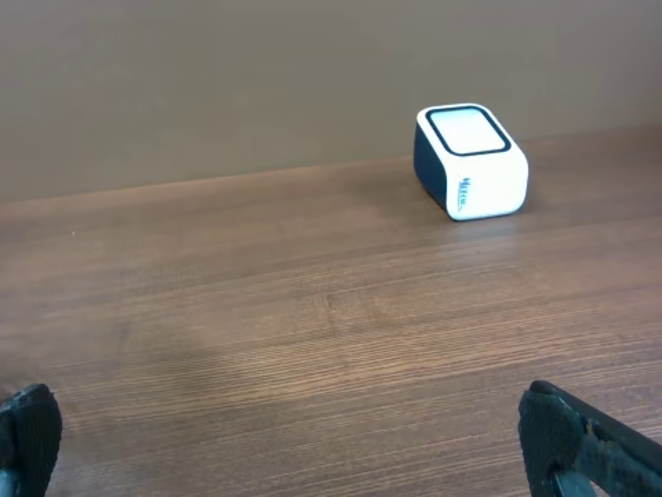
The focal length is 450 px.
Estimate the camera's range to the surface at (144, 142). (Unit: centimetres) Approx. 55.2 cm.
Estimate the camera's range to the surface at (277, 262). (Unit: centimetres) Approx. 42.2 cm.
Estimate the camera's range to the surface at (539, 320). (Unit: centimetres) Approx. 35.3 cm.
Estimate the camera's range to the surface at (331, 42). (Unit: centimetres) Approx. 54.3 cm.
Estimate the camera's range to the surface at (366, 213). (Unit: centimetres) Approx. 50.1 cm.
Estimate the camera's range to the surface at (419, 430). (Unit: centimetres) Approx. 27.2 cm.
